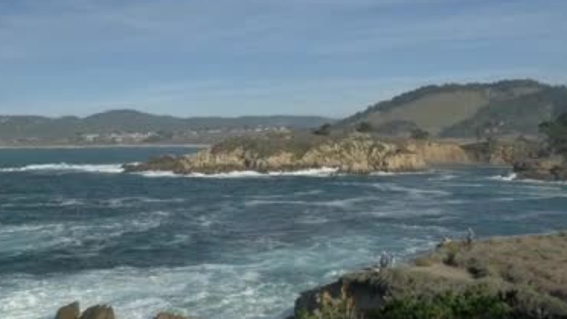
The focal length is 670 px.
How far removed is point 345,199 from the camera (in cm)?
6504

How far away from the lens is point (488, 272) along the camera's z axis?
22399 mm

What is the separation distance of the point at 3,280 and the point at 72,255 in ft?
19.8

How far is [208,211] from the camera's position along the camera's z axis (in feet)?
180

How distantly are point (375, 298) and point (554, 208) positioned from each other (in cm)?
4065

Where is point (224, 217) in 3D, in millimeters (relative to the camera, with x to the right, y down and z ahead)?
(-4438, 4369, 50521)

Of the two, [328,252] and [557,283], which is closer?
[557,283]

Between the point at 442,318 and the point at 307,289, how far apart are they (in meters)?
17.0

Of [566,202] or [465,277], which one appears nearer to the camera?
[465,277]

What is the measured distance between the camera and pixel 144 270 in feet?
102

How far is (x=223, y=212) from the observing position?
5360 centimetres

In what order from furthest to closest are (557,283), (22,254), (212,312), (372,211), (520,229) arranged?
(372,211) > (520,229) > (22,254) > (212,312) > (557,283)

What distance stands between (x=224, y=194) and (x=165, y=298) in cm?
4495

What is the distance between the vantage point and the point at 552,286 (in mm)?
19476

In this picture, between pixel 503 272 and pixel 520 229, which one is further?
pixel 520 229

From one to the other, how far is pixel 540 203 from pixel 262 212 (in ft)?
81.3

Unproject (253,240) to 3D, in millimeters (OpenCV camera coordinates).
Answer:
(-1775, 4779, 39752)

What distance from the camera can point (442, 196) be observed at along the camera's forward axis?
221ft

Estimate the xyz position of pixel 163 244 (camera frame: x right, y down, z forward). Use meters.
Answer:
(-6.80, 4.85, 37.90)

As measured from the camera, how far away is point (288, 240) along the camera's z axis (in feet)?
130

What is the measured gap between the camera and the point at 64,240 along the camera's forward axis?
39.2m

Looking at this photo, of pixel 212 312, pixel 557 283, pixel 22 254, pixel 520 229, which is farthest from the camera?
pixel 520 229

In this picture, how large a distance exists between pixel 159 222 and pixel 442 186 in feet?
138
